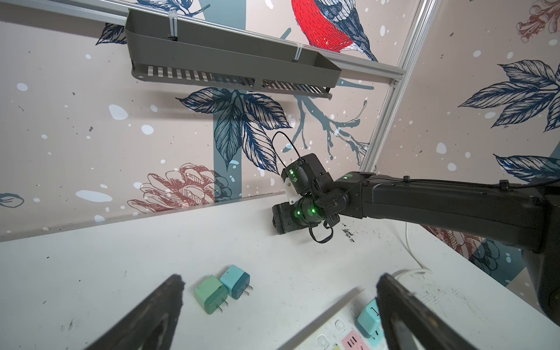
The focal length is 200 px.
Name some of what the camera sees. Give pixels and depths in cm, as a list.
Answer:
- teal plug [235, 280]: 37.3 cm
- green plug [211, 292]: 34.7 cm

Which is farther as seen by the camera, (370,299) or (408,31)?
(408,31)

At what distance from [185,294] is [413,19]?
968mm

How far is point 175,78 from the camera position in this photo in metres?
0.313

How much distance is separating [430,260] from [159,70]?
0.739 metres

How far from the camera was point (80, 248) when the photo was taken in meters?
0.407

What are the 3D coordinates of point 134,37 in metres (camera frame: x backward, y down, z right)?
(-0.267, -0.169, -0.197)

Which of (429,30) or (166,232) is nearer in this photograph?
(166,232)

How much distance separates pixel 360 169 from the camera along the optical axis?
89.6 cm

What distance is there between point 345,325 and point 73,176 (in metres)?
0.626

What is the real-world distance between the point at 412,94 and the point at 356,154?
279 millimetres

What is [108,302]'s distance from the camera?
335 mm

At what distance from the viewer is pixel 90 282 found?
356 millimetres

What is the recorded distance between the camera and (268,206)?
621mm

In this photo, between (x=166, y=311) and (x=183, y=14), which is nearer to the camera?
(x=166, y=311)

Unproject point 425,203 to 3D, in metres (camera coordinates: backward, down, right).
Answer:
(-0.254, 0.040, 0.190)

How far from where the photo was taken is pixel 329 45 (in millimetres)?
578

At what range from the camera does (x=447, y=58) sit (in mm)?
597
